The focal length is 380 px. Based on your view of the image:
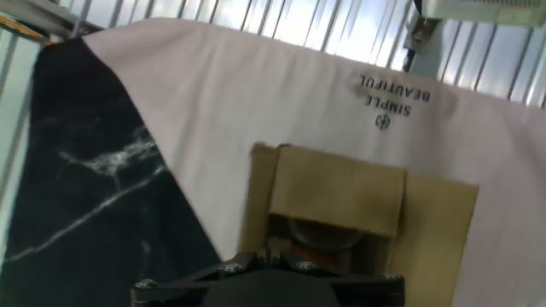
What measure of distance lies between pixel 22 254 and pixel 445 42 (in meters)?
0.581

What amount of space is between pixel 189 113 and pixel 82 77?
141 millimetres

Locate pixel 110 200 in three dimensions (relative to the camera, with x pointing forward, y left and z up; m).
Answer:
(0.481, 0.205, -0.063)

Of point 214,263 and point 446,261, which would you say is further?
point 214,263

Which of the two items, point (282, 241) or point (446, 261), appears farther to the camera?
point (282, 241)

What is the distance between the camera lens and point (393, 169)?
1.054ft

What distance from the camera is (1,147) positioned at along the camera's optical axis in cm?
49.2

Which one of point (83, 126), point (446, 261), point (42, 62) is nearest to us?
point (446, 261)

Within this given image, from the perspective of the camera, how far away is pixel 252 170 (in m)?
0.273

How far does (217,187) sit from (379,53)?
0.829ft

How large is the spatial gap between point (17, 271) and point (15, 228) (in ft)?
0.177

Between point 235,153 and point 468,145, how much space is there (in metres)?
0.273

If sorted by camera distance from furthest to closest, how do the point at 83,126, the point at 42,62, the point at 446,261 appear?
the point at 83,126 → the point at 42,62 → the point at 446,261

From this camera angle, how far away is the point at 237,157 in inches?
18.46

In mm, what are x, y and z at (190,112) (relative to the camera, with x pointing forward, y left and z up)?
(471, 104, 45)

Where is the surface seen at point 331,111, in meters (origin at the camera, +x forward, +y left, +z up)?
(0.460, -0.067, 0.046)

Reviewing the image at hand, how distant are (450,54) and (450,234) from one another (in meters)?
0.250

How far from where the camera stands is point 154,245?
0.477 metres

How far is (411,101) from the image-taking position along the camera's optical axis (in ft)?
1.484

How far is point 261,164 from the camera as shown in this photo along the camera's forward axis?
288 millimetres

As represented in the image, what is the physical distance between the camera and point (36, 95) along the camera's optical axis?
0.472 m

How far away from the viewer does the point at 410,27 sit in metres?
0.449

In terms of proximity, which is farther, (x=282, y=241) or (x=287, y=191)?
(x=282, y=241)
